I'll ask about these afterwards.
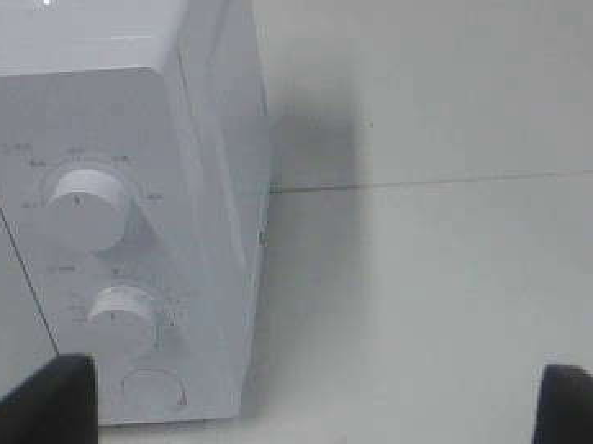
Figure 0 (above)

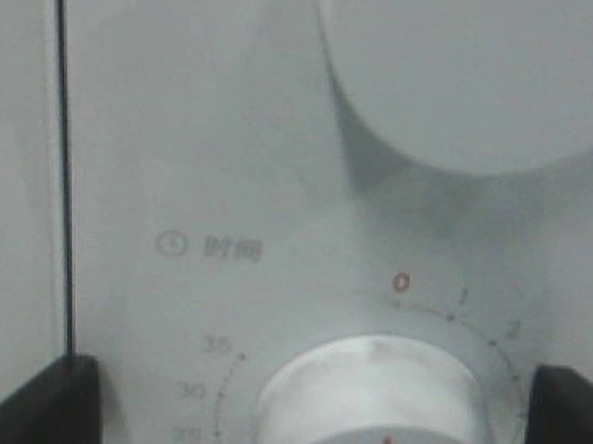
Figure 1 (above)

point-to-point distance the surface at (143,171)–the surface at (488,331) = 0.055m
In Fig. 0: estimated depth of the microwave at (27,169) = 0.381m
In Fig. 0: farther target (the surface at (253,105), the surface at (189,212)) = the surface at (253,105)
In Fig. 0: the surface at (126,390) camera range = 0.471m
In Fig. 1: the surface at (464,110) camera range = 0.084m
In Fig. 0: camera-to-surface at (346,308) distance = 0.566m
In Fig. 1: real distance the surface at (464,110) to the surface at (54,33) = 0.048m
